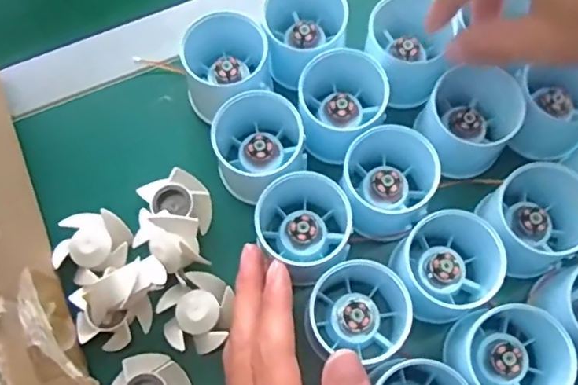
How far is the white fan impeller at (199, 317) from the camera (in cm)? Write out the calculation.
Endpoints: (198, 271), (199, 354)
Actual size ≈ 4.8 cm
Apparent size = √((199 - 198)² + (354 - 271)²) = 83 px
Focal length ≈ 570 px
Depth = focal length · actual size / apparent size = 570 · 4.8 / 83 = 33.0 cm
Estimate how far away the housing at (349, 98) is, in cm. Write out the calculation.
Endpoints: (340, 48), (340, 165)
Actual size ≈ 7.1 cm
Apparent size = 165 - 48 = 117 px
Depth = focal length · actual size / apparent size = 570 · 7.1 / 117 = 34.6 cm
